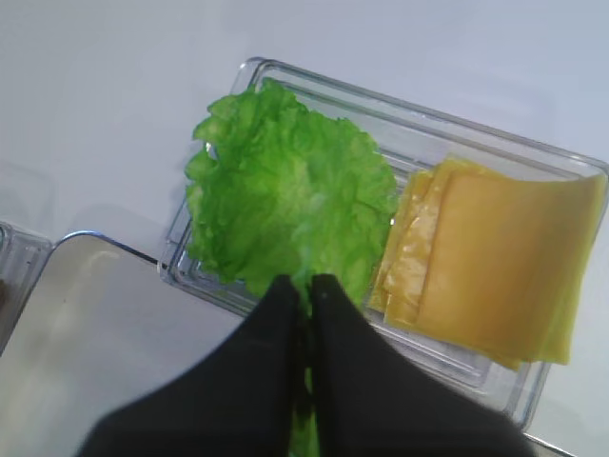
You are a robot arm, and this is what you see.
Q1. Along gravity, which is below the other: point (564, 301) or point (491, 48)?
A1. point (491, 48)

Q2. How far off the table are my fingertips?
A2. 7.1 in

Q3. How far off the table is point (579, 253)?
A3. 3.1 in

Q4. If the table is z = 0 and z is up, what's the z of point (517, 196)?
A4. 1.8 in

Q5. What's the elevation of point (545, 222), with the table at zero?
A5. 2.4 in

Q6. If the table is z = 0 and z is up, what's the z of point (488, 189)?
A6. 1.7 in

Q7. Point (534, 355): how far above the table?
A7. 2.9 in

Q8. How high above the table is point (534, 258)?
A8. 2.4 in

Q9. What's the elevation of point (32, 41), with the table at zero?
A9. 0.0 in

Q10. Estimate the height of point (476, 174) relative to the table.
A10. 1.5 in

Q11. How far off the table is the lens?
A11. 12.0 in

